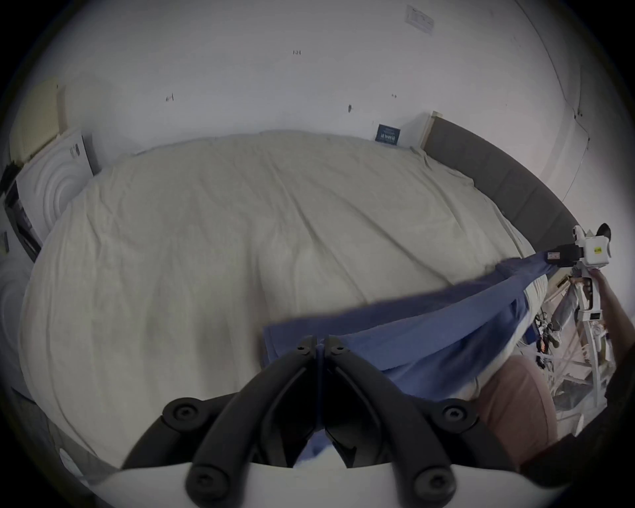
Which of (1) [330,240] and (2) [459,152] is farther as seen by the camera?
(2) [459,152]

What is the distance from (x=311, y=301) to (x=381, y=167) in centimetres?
59.9

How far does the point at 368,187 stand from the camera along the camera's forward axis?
48.9 centimetres

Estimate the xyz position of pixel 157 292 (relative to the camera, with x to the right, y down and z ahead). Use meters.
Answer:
(-0.233, 0.055, 0.205)

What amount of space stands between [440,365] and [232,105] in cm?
117.6

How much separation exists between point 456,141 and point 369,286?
1.124 meters

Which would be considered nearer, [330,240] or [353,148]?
[330,240]

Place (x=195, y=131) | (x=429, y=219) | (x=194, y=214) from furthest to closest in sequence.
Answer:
(x=195, y=131) → (x=429, y=219) → (x=194, y=214)

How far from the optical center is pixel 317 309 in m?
0.241

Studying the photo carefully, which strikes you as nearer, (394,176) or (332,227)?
(332,227)

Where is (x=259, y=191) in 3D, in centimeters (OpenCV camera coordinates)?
(-12.9, -13.9, 38.8)

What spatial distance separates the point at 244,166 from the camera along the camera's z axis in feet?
1.535

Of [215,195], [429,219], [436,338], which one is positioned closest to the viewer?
[436,338]

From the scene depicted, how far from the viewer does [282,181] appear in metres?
0.433

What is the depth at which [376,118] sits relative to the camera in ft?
3.037

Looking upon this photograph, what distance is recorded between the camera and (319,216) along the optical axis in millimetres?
363

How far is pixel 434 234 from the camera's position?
1.329 ft

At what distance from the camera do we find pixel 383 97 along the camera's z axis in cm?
81.9

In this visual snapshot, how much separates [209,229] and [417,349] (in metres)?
0.347

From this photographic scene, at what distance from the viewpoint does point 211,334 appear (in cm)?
19.2

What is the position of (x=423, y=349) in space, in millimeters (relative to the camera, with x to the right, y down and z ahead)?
(99, 89, 145)

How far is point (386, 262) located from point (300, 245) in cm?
15.1

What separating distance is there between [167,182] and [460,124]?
1886 millimetres
